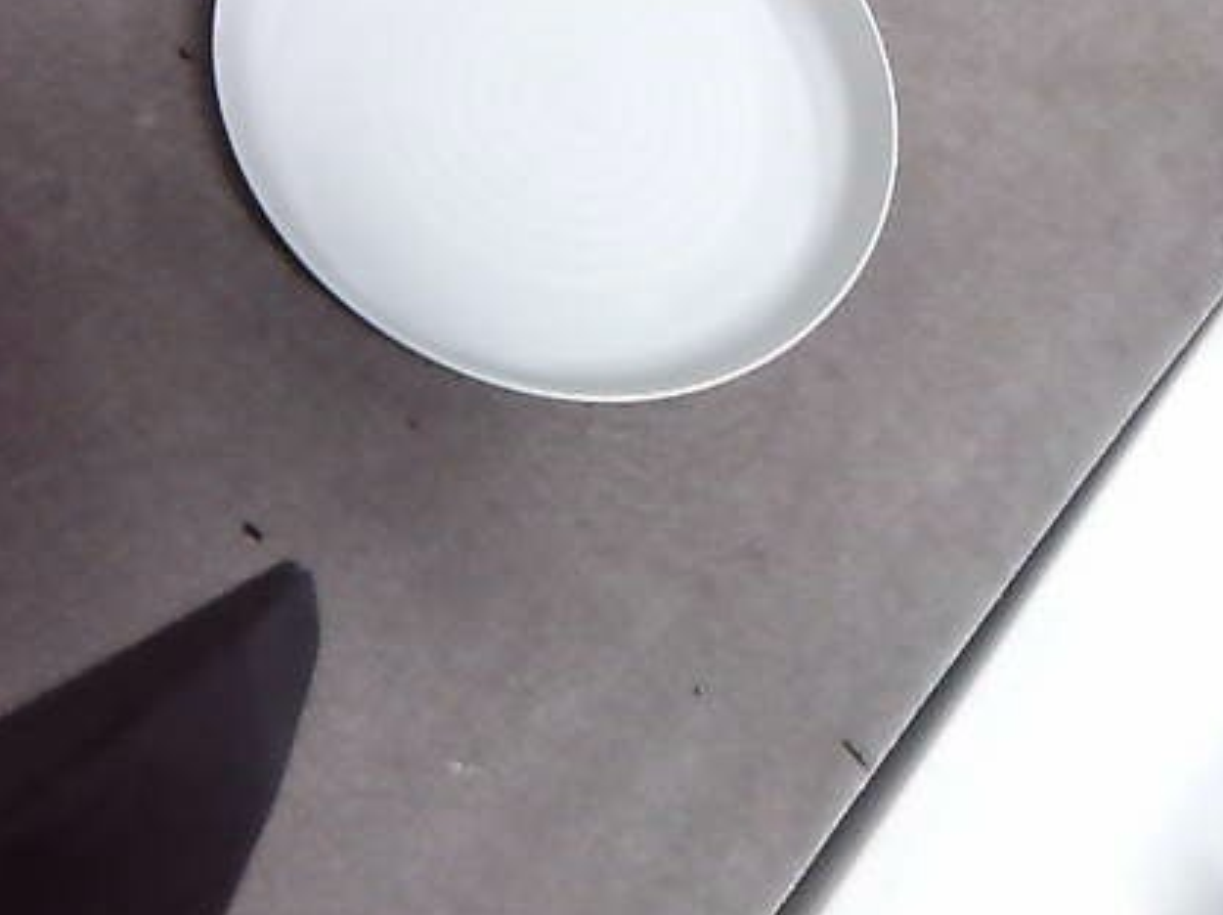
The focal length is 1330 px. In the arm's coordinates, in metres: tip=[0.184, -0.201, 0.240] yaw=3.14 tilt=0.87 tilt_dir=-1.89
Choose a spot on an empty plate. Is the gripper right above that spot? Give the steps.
Empty plate: pixel (552, 80)
Spot straight below the gripper: (490, 792)
Offset right in the picture ≈ -0.002 m
Offset up in the picture ≈ 0.186 m
Picture right, in the arm's axes = (cos(yaw), sin(yaw)) = (cos(3.14), sin(3.14)) = (-1.000, 0.002)
Picture up, in the arm's axes = (-sin(yaw), cos(yaw)) = (-0.002, -1.000)
Move = offset right * picture right + offset up * picture up = -0.002 * (-1.000, 0.002) + 0.186 * (-0.002, -1.000) = (0.002, -0.186) m
Goal = tip + move = (0.184, -0.201) + (0.002, -0.186) = (0.186, -0.387) m
Length of the move = sqrt(0.002^2 + (-0.186)^2) = 0.186 m
Lined up (within 0.02 m)? 0.186 >= 0.02, so no
